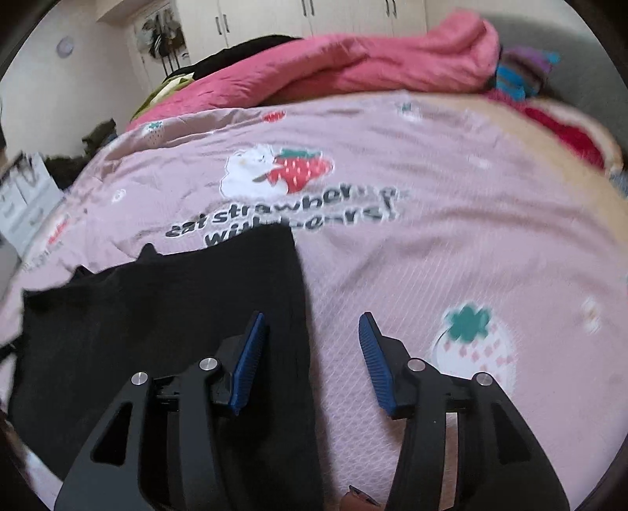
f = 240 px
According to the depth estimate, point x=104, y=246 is 23.9 cm from the camera.
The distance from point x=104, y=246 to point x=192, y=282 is 20.5 cm.
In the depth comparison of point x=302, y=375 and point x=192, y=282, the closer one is point x=302, y=375.
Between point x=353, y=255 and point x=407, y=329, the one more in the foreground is point x=407, y=329.
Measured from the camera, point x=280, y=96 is 57.0 cm away.
